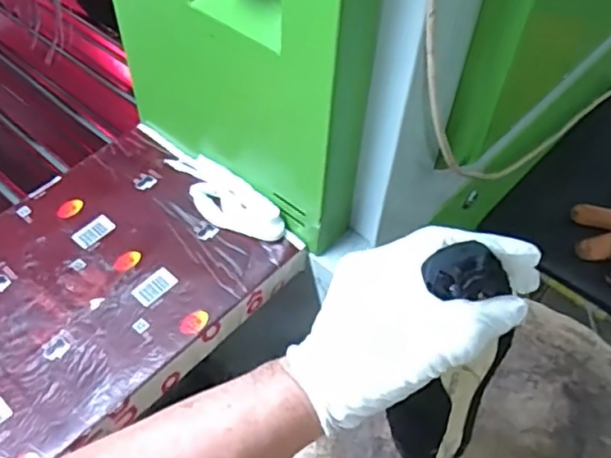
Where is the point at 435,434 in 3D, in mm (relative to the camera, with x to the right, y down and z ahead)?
(98, 157, 475)

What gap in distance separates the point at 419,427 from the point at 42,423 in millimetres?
293

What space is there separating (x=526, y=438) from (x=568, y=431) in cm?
3.6

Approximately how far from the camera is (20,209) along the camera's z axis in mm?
591

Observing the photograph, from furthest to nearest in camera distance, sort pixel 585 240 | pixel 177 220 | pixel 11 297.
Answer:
pixel 585 240 → pixel 177 220 → pixel 11 297

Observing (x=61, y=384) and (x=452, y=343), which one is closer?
(x=452, y=343)

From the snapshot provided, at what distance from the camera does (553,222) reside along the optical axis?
0.87 metres

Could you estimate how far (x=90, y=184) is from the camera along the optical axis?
61.8 centimetres

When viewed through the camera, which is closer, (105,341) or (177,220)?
(105,341)

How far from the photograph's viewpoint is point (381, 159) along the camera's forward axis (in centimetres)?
51.5

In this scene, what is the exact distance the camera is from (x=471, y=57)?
50.4 centimetres

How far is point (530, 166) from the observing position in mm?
917

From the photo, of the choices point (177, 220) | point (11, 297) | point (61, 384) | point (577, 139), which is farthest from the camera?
point (577, 139)

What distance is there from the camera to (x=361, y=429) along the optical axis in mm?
551

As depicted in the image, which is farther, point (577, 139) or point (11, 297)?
point (577, 139)

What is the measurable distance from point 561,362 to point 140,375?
1.267ft

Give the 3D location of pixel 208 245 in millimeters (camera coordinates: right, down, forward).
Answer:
(-92, 16, 574)

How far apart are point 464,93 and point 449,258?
22.9 cm

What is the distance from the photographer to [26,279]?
54.2cm

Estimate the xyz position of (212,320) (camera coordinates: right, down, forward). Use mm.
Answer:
(-81, 79, 524)

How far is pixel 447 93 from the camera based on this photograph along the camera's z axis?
0.52 m

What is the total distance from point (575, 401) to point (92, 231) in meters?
0.47

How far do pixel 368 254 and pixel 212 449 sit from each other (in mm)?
145
